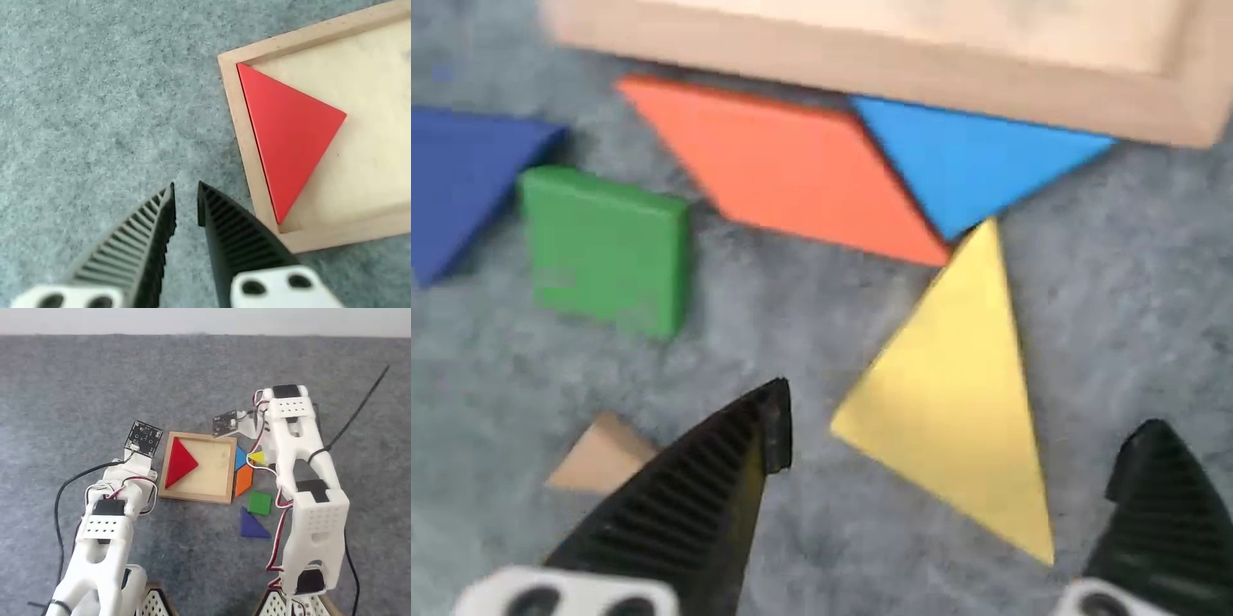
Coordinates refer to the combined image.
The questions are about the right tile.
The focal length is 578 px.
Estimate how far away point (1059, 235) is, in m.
0.124
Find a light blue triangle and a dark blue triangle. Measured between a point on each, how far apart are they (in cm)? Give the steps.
Light blue triangle: pixel (964, 154), depth ~ 11.2 cm
Dark blue triangle: pixel (463, 175), depth ~ 13.2 cm
Difference across the image ~ 11.0 cm
Depth difference = 13.2 - 11.2 = 2.0 cm
Distance = sqrt(difference across the image**2 + depth difference**2) = sqrt(11.0**2 + 2.0**2) = 11.2 cm
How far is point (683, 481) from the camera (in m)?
0.093
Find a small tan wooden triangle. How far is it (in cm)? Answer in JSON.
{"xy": [602, 456], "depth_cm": 16.8}
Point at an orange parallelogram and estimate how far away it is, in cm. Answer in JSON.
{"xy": [783, 167], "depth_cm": 12.0}
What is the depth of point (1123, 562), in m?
0.079
